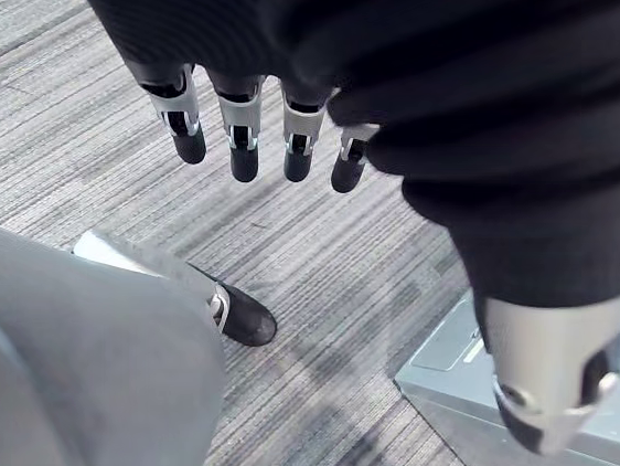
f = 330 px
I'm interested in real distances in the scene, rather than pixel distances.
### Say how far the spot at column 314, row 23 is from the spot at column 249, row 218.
0.50 metres

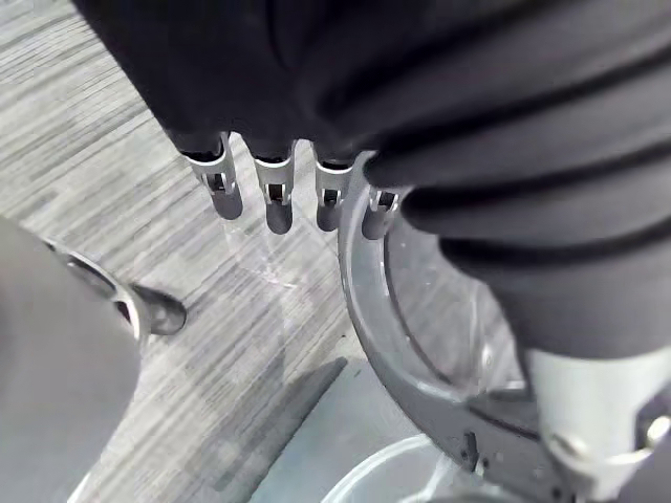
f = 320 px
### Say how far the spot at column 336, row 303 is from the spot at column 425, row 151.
0.61 metres

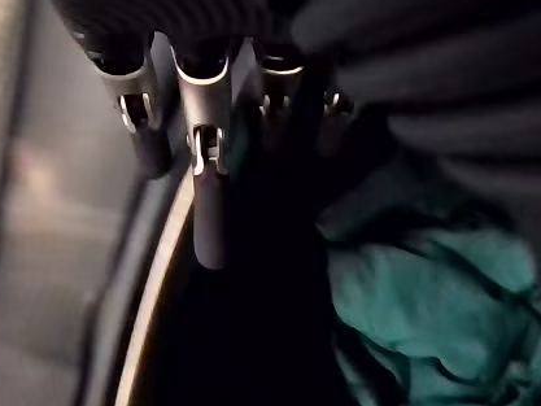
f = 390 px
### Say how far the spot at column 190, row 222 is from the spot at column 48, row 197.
0.07 metres

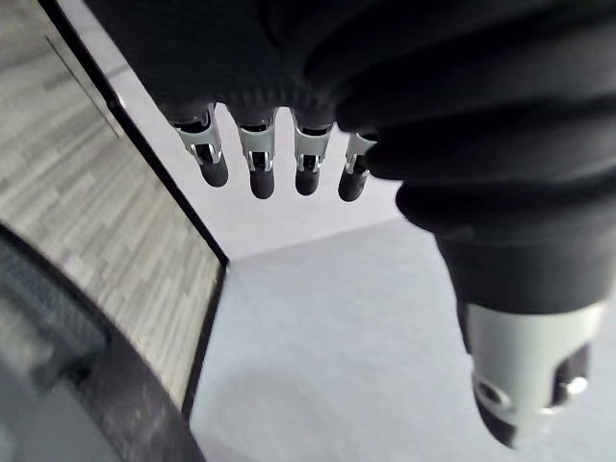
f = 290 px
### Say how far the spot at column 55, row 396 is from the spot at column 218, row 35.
0.12 metres

